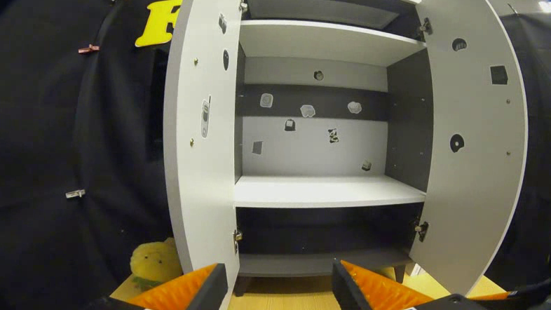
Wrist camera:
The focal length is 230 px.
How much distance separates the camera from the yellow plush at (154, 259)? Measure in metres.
The camera is 0.476 metres from the yellow plush at (154, 259).
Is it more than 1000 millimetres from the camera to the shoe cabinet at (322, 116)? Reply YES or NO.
NO
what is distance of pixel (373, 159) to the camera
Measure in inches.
Looks like 29.1 inches.
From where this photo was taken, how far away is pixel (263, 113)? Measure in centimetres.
Looks like 73.1 centimetres.
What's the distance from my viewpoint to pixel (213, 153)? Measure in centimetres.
Depth: 31.0 centimetres.
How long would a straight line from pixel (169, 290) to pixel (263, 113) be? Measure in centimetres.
That's roughly 68.1 centimetres.
